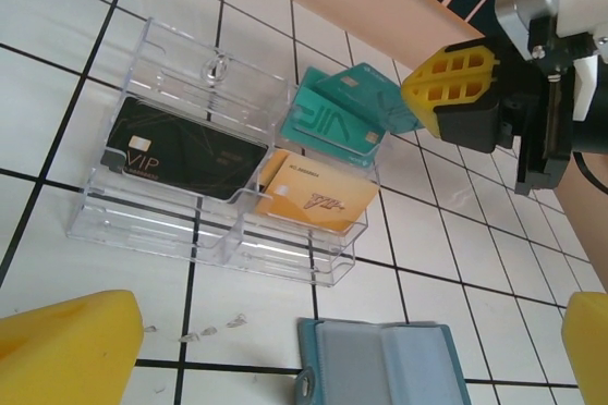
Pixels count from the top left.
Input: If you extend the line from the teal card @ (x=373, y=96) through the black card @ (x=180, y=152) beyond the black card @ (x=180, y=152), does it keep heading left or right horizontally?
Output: left
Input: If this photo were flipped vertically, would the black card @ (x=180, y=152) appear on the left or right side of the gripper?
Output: left
